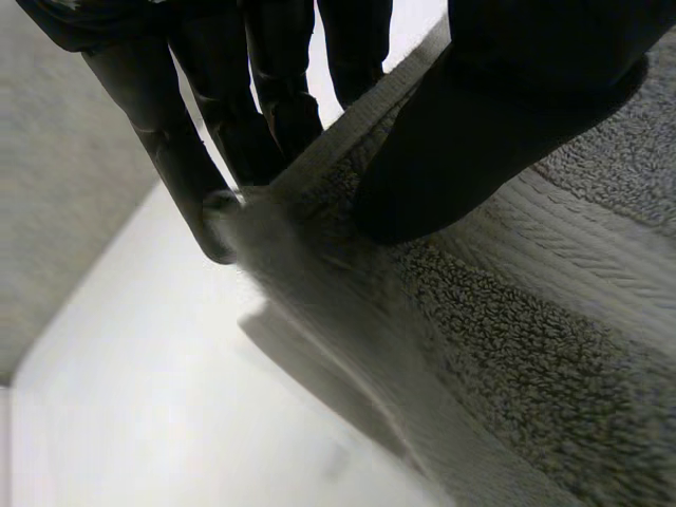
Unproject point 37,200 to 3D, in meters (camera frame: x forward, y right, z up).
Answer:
(0.574, -0.422, 0.080)

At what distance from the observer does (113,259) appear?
0.601 metres

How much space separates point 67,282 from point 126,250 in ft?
0.405

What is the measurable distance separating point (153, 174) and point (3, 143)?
0.188 metres

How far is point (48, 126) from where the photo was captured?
1.836ft

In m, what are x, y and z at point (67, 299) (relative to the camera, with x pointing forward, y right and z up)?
(0.627, -0.415, -0.065)

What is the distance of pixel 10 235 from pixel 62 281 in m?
0.094

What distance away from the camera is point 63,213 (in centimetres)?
59.8

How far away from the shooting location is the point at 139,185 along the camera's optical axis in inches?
25.56

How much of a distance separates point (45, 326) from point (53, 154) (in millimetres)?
257

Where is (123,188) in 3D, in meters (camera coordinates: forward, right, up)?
(0.636, -0.333, 0.106)

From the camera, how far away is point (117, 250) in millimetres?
610

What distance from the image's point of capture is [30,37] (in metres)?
0.525

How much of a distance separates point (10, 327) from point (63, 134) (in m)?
0.290

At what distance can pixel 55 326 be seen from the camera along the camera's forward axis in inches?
23.86

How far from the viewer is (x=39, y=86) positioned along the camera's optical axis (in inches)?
21.36

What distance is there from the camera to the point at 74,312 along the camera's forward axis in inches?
23.18

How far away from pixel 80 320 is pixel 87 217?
16.0 centimetres
